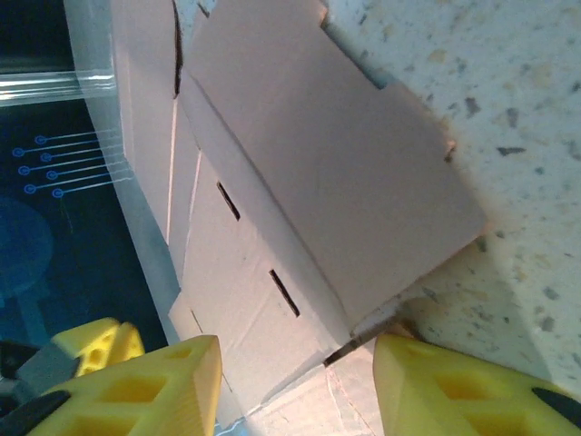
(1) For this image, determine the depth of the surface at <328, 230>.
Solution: Approximately 105 mm
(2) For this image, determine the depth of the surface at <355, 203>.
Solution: Approximately 93 mm
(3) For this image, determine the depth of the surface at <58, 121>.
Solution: Approximately 688 mm
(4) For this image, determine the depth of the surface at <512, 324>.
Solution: Approximately 67 mm
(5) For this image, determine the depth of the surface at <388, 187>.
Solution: Approximately 83 mm
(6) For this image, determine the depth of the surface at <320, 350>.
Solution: Approximately 129 mm
